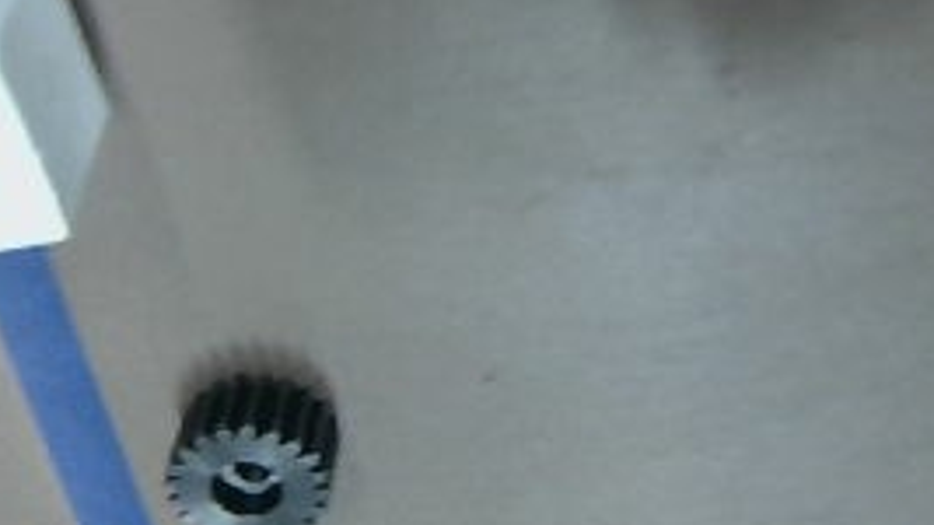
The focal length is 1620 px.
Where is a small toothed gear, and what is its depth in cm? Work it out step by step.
Location: (253, 453)
Endpoints: (175, 449), (331, 470)
Span in the image = √((331 − 175)² + (470 − 449)²) = 157 px
Physical span ≈ 2.0 cm
Distance = focal length × physical span / span in the image = 1620 × 2.0 / 157 = 20.6 cm
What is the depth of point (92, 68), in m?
0.195
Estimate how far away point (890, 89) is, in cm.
20.4
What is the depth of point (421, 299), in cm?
21.5
